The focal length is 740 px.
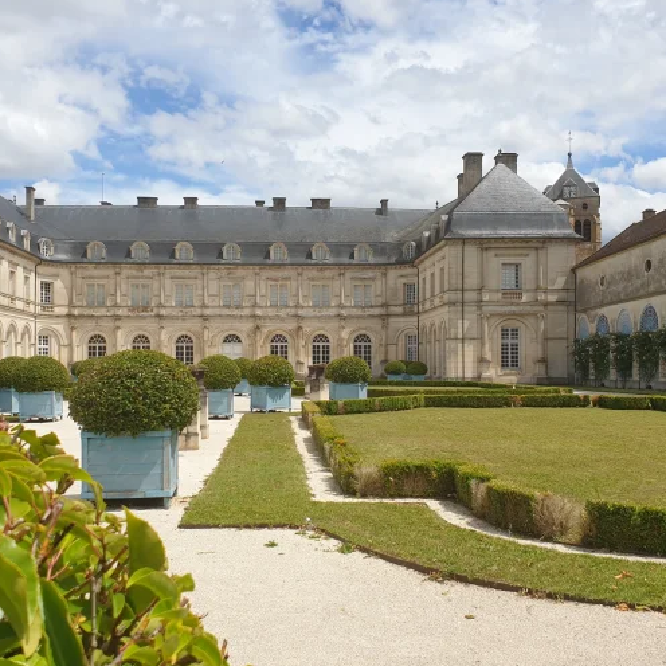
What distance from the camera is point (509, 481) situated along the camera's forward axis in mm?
7484

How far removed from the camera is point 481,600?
5027 mm

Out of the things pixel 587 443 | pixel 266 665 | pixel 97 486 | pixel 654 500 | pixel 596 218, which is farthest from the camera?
pixel 596 218

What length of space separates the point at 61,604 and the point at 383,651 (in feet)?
12.2

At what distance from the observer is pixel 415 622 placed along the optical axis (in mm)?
4602

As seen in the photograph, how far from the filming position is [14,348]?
35.4 m

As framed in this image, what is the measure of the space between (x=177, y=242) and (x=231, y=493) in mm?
33004

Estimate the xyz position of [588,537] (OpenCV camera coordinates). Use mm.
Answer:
(2238, 1793, 6488)

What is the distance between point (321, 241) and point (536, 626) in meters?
37.5

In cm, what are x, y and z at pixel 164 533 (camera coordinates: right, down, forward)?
(-157, 187, 686)

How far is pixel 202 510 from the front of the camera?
24.8ft

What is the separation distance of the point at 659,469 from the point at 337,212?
34.7 m

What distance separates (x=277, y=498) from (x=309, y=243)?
33.6 meters

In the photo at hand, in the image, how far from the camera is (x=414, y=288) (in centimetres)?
4051

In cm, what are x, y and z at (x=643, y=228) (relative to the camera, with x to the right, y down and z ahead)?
(1306, -437, 3148)

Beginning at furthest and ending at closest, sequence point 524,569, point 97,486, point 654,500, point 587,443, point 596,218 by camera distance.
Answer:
point 596,218 → point 587,443 → point 654,500 → point 524,569 → point 97,486

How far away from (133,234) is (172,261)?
9.59ft

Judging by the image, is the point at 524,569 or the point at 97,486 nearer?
the point at 97,486

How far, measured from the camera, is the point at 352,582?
213 inches

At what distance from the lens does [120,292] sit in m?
39.5

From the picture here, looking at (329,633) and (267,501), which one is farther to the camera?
(267,501)

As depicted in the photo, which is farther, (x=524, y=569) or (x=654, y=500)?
(x=654, y=500)

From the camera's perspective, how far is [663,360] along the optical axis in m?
26.1
